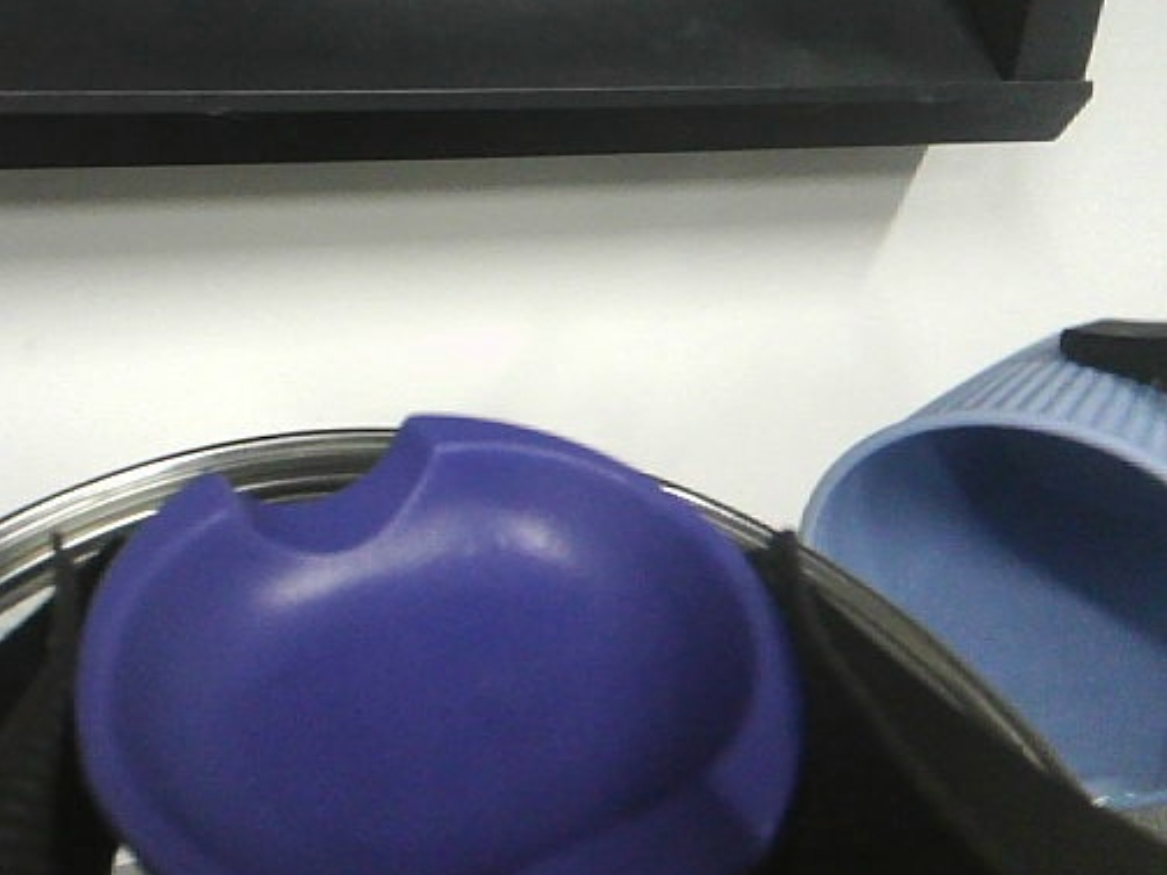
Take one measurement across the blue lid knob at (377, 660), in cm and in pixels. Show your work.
Physical span: about 5.6 cm
Edge pixels: (82, 660), (792, 660)
Span in pixels = 792 - 82 = 710 px
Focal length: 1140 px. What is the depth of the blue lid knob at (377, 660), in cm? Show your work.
Distance = focal length * physical span / span in pixels = 1140 * 5.6 / 710 = 9.0 cm
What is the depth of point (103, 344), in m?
0.40
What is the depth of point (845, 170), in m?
0.47
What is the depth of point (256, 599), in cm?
9.3
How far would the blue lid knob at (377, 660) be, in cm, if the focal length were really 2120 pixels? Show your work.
Distance = focal length * physical span / span in pixels = 2120 * 5.6 / 710 = 16.7 cm
